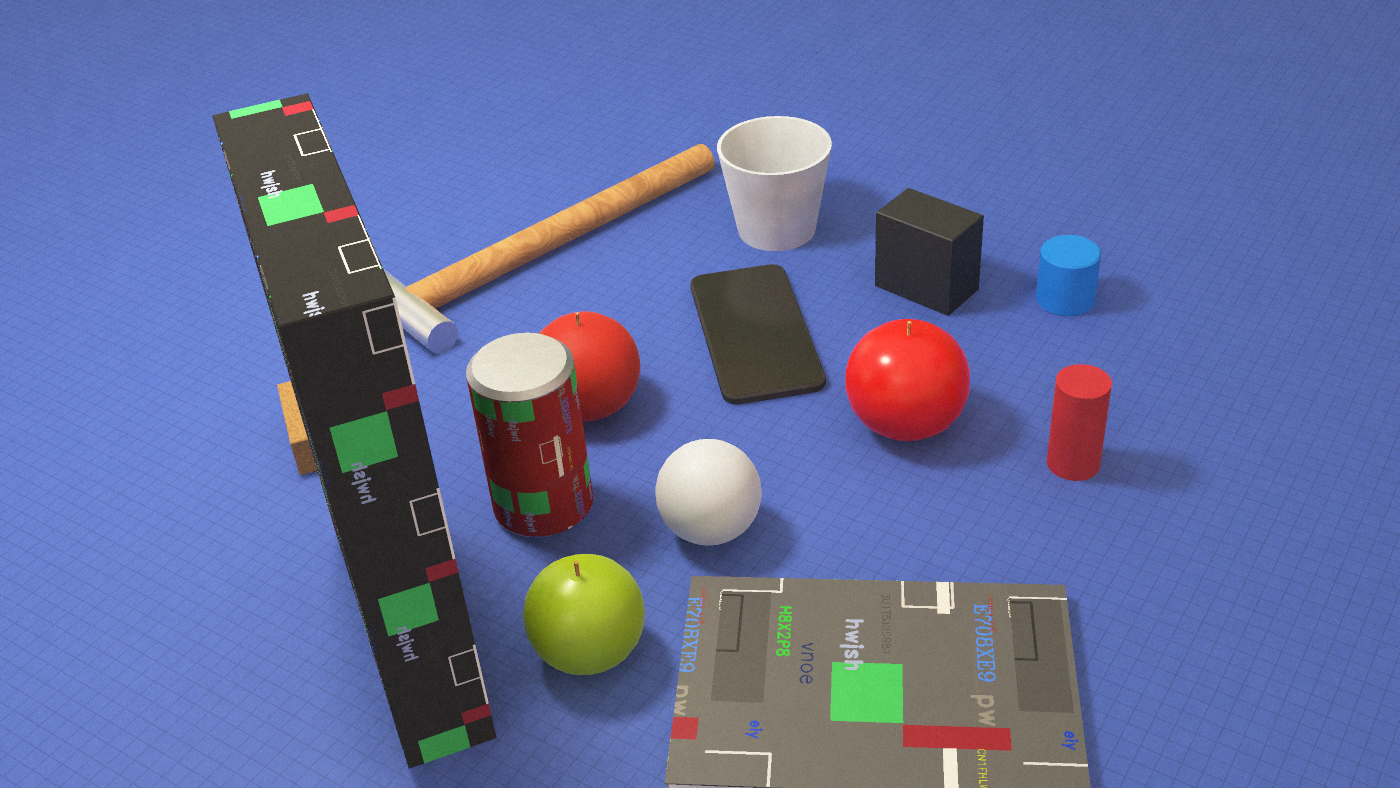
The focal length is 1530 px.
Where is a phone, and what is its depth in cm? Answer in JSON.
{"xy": [756, 335], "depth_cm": 112.6}
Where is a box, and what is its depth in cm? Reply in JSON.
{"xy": [928, 250], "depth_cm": 112.0}
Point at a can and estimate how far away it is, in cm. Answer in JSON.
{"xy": [531, 433], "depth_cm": 92.7}
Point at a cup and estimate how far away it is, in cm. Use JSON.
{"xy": [775, 197], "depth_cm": 118.0}
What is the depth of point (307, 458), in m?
1.042
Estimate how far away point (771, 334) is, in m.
1.126
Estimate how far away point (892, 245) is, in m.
1.142
